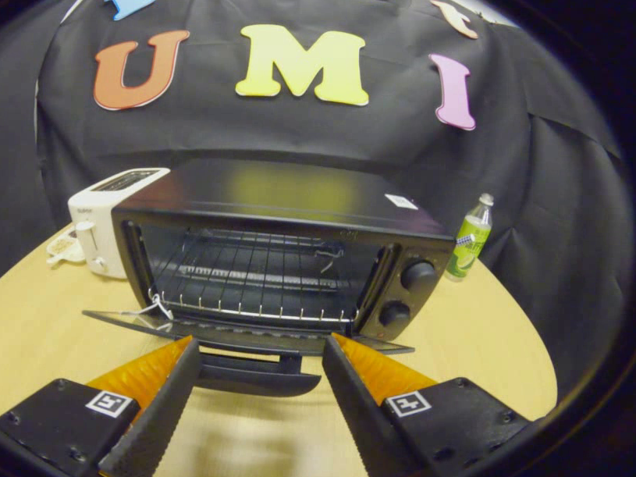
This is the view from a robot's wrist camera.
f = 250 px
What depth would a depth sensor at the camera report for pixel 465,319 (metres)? 0.360 m.
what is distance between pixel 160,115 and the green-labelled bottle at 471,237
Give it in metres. 0.771 m.
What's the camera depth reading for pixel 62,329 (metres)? 0.183 m.
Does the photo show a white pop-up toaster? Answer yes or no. Yes.
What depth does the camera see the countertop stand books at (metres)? I can't tell, because I don't see any countertop stand books.
